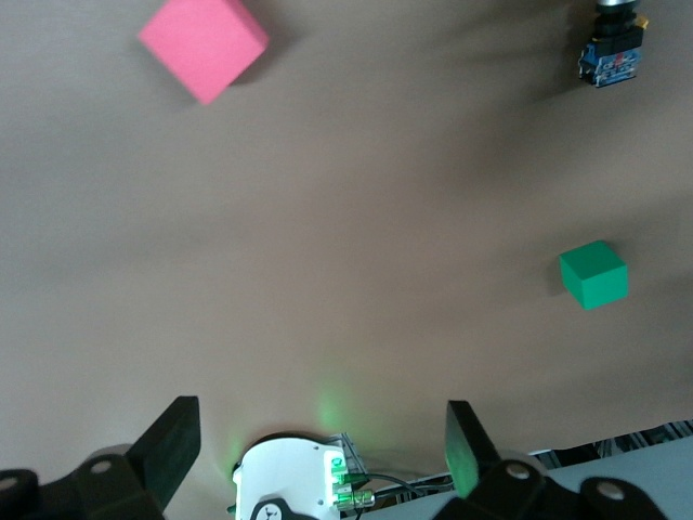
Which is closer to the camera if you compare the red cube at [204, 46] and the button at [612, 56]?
The red cube.
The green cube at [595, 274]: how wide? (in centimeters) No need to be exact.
7 centimeters.
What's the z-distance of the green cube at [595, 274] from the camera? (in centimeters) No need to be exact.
45 centimeters.
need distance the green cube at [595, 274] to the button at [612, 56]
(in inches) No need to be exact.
9 inches.
